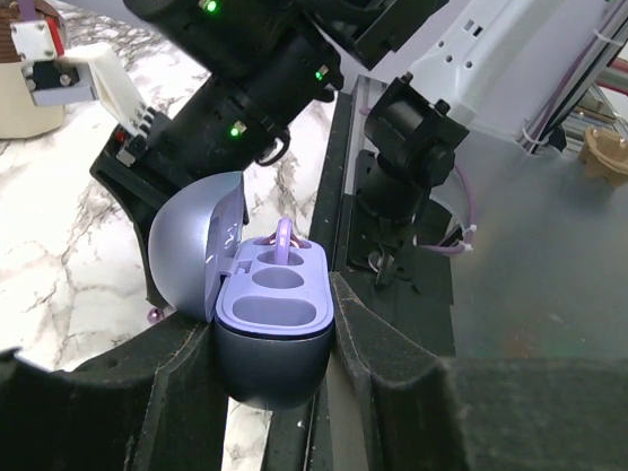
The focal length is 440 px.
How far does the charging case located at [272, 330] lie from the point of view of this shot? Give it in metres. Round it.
Approximately 0.09 m.
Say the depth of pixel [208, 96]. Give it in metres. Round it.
Approximately 0.25 m.
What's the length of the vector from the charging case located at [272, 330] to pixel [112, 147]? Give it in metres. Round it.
Approximately 0.20 m.
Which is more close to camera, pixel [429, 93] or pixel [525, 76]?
Pixel [429, 93].
